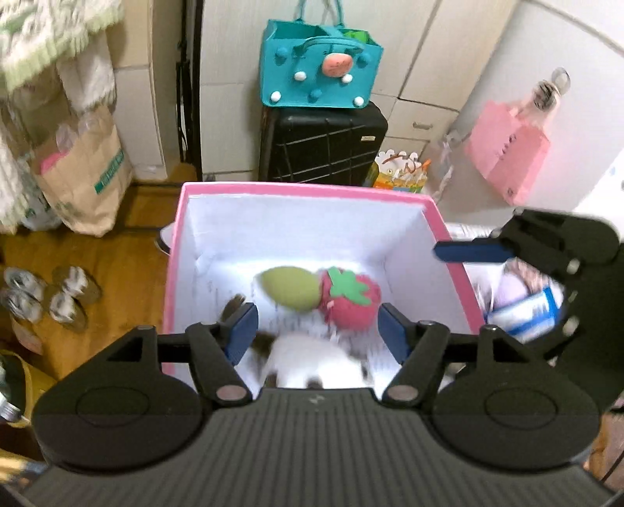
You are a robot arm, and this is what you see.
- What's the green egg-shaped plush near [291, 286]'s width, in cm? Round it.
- Probably around 4 cm.
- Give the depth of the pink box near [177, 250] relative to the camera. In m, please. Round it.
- The depth is 0.16 m.
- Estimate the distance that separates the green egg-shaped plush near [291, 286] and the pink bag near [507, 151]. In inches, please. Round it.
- It's about 36 in.
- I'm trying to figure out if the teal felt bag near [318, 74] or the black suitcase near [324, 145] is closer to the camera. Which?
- The closer one is the teal felt bag.
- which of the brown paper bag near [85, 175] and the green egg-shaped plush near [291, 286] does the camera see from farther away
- Looks like the brown paper bag.
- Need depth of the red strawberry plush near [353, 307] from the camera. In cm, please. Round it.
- I'd estimate 24 cm.
